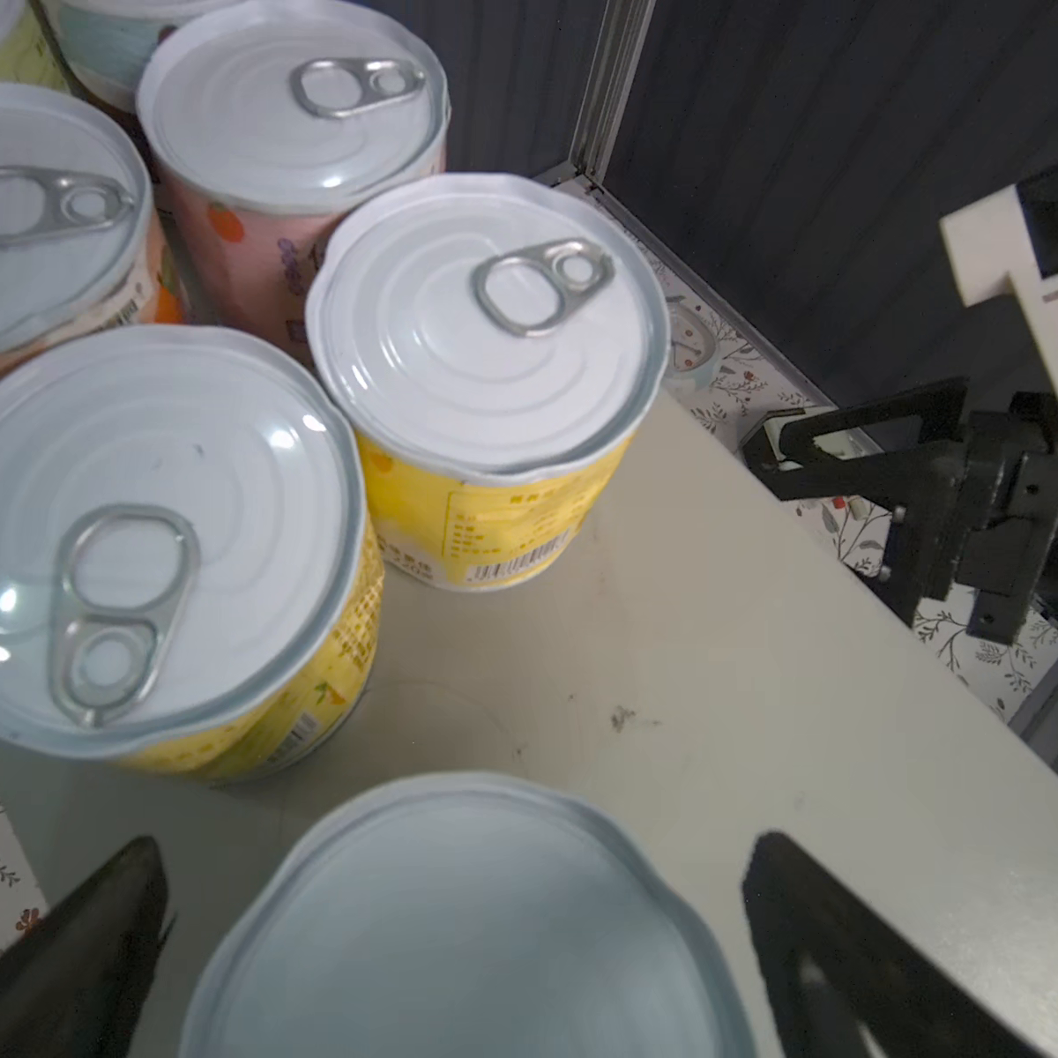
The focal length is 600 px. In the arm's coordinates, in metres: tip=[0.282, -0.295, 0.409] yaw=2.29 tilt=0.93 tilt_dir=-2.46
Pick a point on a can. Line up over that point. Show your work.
Can: pixel (487, 306)
Where the gripper would land: (450, 873)
Error right in the picture ≈ 0.006 m
Error up in the picture ≈ 0.098 m
Picture right, in the arm's axes = (cos(yaw), sin(yaw)) = (cos(2.29), sin(2.29)) = (-0.659, 0.752)
Picture up, in the arm's axes = (-sin(yaw), cos(yaw)) = (-0.752, -0.659)
Move = error right · picture right + error up · picture up = 0.006 · (-0.659, 0.752) + 0.098 · (-0.752, -0.659) = (-0.078, -0.060) m
Target = tip + move = (0.282, -0.295) + (-0.078, -0.060) = (0.204, -0.355) m
Distance to move = √((-0.078)² + (-0.060)²) = 0.098 m
Lined up before the move (within 0.02 m)? 0.098 ≥ 0.02, so no
